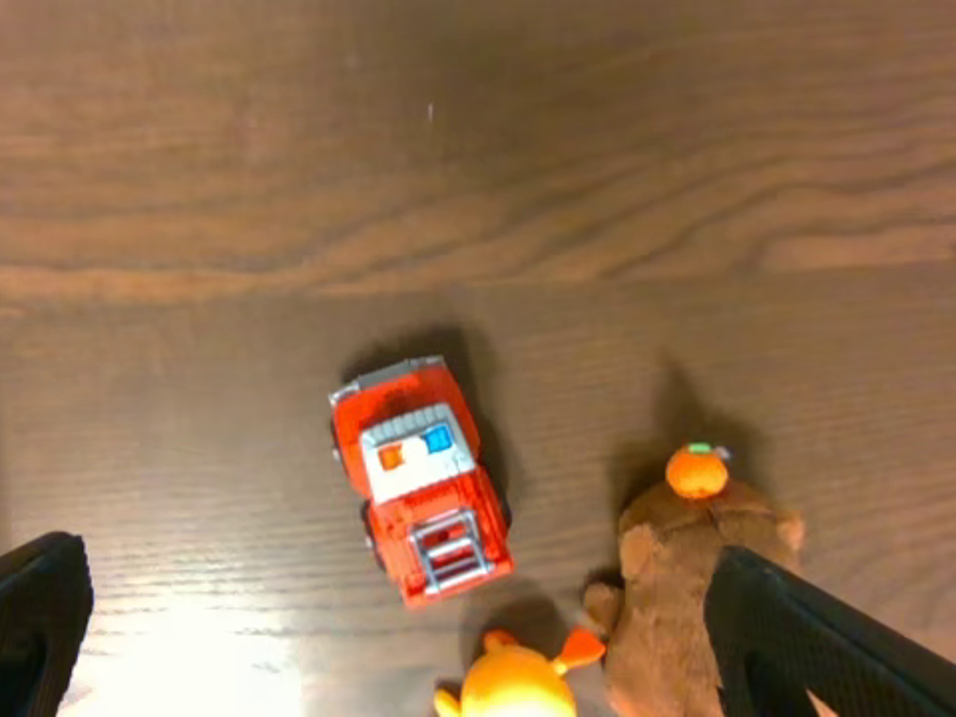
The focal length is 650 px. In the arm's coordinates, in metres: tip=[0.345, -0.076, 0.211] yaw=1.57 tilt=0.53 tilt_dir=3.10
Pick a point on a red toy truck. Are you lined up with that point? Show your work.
Red toy truck: at (405, 431)
Spot straight below the gripper: (381, 487)
Offset right in the image ≈ 0.009 m
Offset up in the image ≈ 0.021 m
Image right, in the arm's axes = (cos(yaw), sin(yaw)) = (cos(1.57), sin(1.57)) = (0.001, 1.000)
Image up, in the arm's axes = (-sin(yaw), cos(yaw)) = (-1.000, 0.001)
Move = offset right · image right + offset up · image up = 0.009 · (0.001, 1.000) + 0.021 · (-1.000, 0.001) = (-0.021, 0.009) m
New position = tip + move = (0.345, -0.076) + (-0.021, 0.009) = (0.324, -0.067) m
Length of the move = √((-0.021)² + 0.009²) = 0.023 m
Lined up (within 0.02 m)? 0.023 ≥ 0.02, so no
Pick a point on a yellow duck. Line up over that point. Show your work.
Yellow duck: at (516, 686)
Spot straight below the gripper: (381, 487)
Offset right in the image ≈ 0.059 m
Offset up in the image ≈ -0.089 m
Image right, in the arm's axes = (cos(yaw), sin(yaw)) = (cos(1.57), sin(1.57)) = (0.001, 1.000)
Image up, in the arm's axes = (-sin(yaw), cos(yaw)) = (-1.000, 0.001)
Move = offset right · image right + offset up · image up = 0.059 · (0.001, 1.000) + (-0.089) · (-1.000, 0.001) = (0.089, 0.059) m
New position = tip + move = (0.345, -0.076) + (0.089, 0.059) = (0.434, -0.017) m
Length of the move = √(0.089² + 0.059²) = 0.107 m
Lined up already (within 0.02 m)? 0.107 ≥ 0.02, so no
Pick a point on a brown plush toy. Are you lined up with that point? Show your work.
Brown plush toy: at (702, 510)
Spot straight below the gripper: (381, 487)
Offset right in the image ≈ 0.134 m
Offset up in the image ≈ -0.012 m
Image right, in the arm's axes = (cos(yaw), sin(yaw)) = (cos(1.57), sin(1.57)) = (0.001, 1.000)
Image up, in the arm's axes = (-sin(yaw), cos(yaw)) = (-1.000, 0.001)
Move = offset right · image right + offset up · image up = 0.134 · (0.001, 1.000) + (-0.012) · (-1.000, 0.001) = (0.012, 0.134) m
New position = tip + move = (0.345, -0.076) + (0.012, 0.134) = (0.357, 0.058) m
Length of the move = √(0.012² + 0.134²) = 0.135 m
Lined up (within 0.02 m)? 0.135 ≥ 0.02, so no
